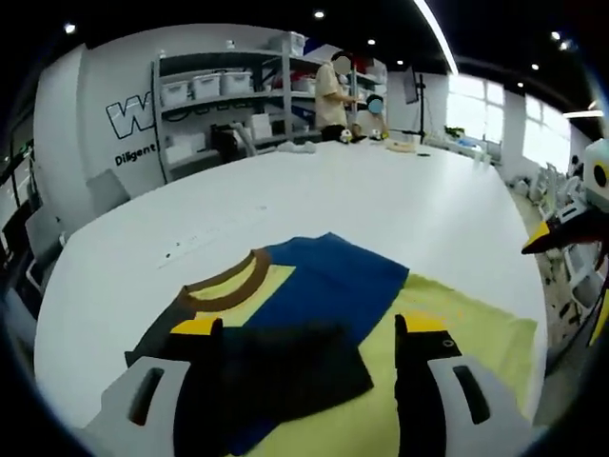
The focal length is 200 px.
**So how far away from us is point x=456, y=255 in this picture? [feet] Number only.**
1

**From where this photo was taken, how far away is point x=355, y=81? [feet] Number only.**
9

**how far is point x=456, y=255 from point x=184, y=90 in real life
[feet] Number only.**
7

**Point x=283, y=214 nearer to the lens than point x=440, y=95?**
yep

**Point x=355, y=81 and point x=440, y=95: distance? [feet] Number only.**
9

